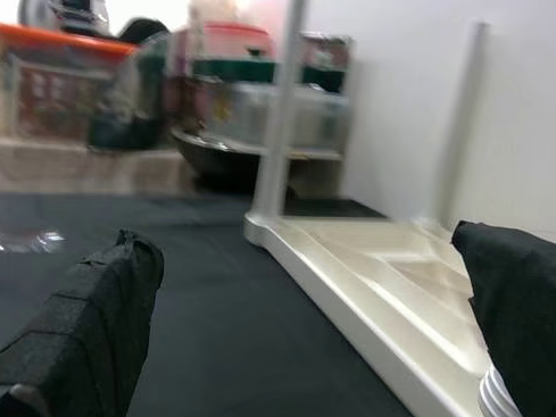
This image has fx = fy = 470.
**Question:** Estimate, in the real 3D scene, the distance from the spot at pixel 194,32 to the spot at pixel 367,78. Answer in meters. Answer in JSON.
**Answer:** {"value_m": 0.583}

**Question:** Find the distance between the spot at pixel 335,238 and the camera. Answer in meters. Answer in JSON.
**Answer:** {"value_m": 0.711}

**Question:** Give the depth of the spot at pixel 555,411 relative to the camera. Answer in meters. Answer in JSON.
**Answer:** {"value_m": 0.073}

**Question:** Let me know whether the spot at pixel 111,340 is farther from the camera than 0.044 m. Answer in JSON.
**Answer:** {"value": true}

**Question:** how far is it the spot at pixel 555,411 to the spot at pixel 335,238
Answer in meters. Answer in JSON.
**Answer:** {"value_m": 0.640}

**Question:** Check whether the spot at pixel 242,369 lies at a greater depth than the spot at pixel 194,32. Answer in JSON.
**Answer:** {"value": false}

